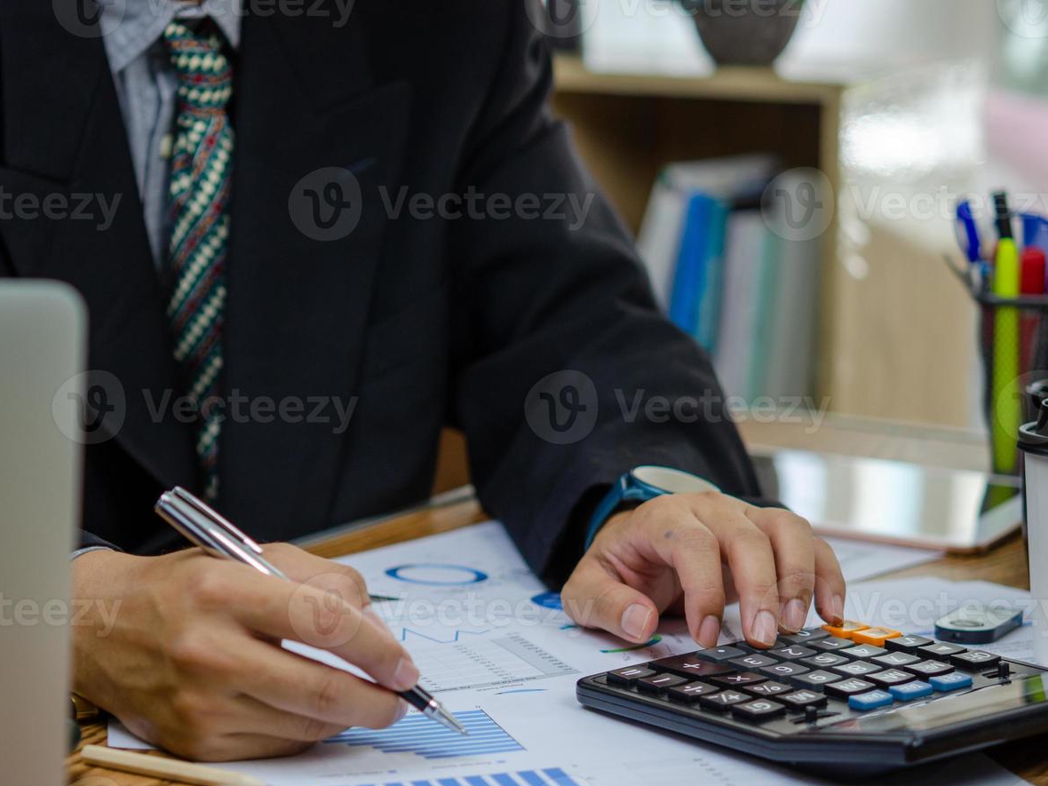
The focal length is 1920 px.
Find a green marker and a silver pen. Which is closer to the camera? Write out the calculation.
Green marker: pixel (1004, 345), depth ≈ 92.0 cm
Silver pen: pixel (251, 555), depth ≈ 65.0 cm
Depths: 65.0 < 92.0
Closer: silver pen
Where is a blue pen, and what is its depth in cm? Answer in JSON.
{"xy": [972, 246], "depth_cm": 94.7}
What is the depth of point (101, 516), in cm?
88.5
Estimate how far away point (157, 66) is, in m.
0.901
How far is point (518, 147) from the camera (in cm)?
97.3
